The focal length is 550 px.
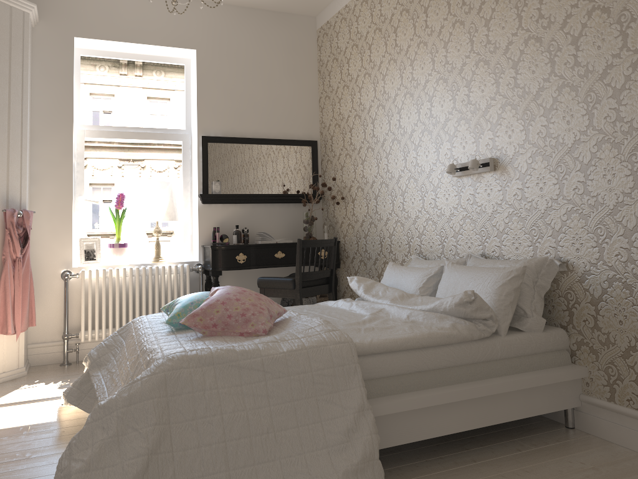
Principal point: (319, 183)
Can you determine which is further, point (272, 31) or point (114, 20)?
point (272, 31)

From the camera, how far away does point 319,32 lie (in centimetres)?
510

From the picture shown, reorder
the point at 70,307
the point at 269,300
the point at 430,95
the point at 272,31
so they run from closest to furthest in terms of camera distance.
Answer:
1. the point at 269,300
2. the point at 430,95
3. the point at 70,307
4. the point at 272,31

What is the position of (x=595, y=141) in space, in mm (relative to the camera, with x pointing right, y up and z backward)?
(1189, 181, -2359)

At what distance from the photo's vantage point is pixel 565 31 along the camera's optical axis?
2.51 metres

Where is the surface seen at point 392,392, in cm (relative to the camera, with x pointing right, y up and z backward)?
(28, -79, -208)

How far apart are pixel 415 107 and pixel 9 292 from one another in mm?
2899

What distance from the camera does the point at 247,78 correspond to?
484 centimetres

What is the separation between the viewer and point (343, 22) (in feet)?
15.2

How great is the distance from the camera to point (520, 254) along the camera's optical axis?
109 inches

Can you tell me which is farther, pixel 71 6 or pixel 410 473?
pixel 71 6

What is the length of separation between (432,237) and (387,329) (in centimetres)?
125

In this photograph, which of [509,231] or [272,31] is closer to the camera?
[509,231]

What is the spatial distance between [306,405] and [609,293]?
4.47ft

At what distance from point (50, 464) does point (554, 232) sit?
2384 mm

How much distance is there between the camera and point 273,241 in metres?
4.51

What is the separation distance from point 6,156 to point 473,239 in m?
3.06

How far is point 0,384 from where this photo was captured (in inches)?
137

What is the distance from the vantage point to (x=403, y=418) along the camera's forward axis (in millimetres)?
2050

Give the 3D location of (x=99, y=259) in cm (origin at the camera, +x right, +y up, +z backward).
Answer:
(-171, -59, -429)

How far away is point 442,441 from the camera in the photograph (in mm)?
2336

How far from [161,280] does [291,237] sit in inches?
46.3

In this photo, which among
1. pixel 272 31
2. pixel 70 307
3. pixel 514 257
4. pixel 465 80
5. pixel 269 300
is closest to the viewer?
pixel 269 300
